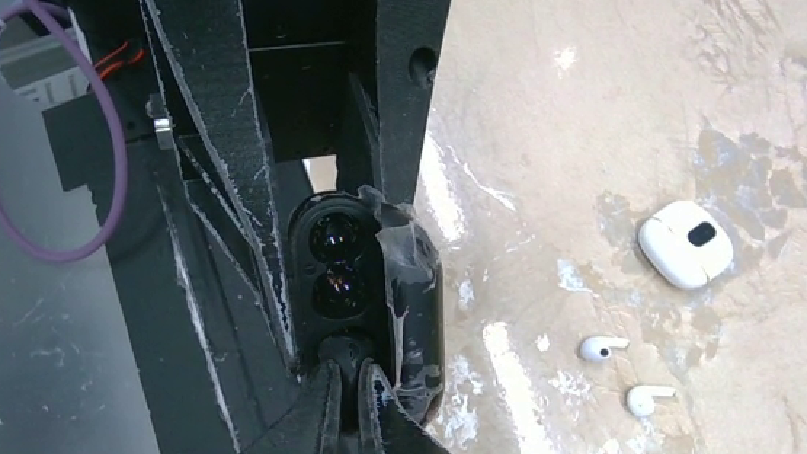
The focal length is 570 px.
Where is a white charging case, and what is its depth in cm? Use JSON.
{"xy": [682, 239], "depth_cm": 35.1}
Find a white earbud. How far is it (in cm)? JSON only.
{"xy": [640, 399], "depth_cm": 35.0}
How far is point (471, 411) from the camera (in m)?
0.367
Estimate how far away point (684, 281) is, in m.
0.354
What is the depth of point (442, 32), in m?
0.140
